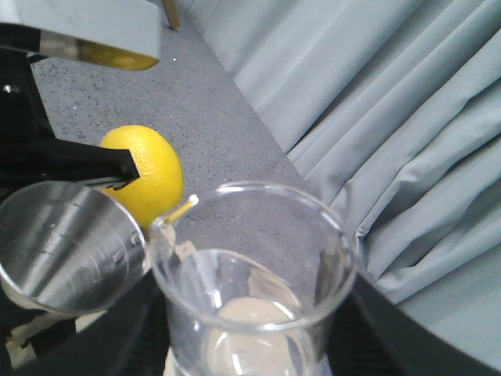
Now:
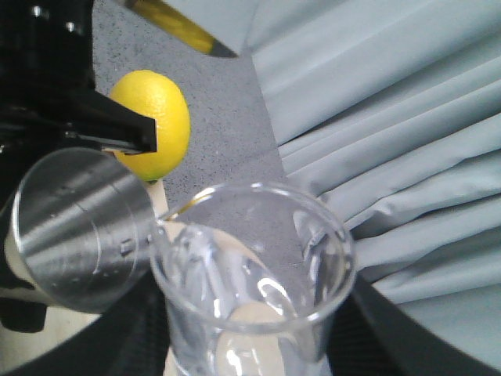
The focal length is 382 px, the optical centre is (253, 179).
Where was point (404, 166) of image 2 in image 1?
[413, 128]
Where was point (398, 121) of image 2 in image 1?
[390, 87]
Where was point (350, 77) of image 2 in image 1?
[330, 63]
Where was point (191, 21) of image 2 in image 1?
moved
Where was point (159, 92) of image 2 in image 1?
[136, 140]
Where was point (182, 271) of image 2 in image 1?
moved
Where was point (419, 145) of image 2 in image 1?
[420, 102]
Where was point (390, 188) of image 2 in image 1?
[407, 154]
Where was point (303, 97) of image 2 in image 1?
[293, 99]
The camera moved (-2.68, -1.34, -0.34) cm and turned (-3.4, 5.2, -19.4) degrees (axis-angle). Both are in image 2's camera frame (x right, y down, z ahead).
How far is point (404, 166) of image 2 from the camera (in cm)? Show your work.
Match in image 1: (413, 128)
Lens distortion: small
With the camera's turn undone = (413, 128) rotated by (3.4, -5.2, 19.4) degrees = (386, 156)
Shift in x = 386 - 404 = -18 px
Pixels from centre = 386 - 253 = 133 px
Depth = (focal length × move right - pixels from centre × move ahead) / shift = (382 × (-2.68) - 133 × (-0.34)) / (-18) = (-1023.76 - (-45.22)) / (-18) = -978.54 / (-18) = 54.4 cm
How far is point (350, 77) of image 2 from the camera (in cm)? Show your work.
Match in image 1: (330, 63)
Lens distortion: small
With the camera's turn undone = (330, 63) rotated by (3.4, -5.2, 19.4) degrees = (334, 67)
Shift in x = 334 - 350 = -16 px
Pixels from centre = 334 - 253 = 81 px
Depth = (focal length × move right - pixels from centre × move ahead) / shift = (382 × (-2.68) - 81 × (-0.34)) / (-16) = (-1023.76 - (-27.54)) / (-16) = -996.22 / (-16) = 62.3 cm
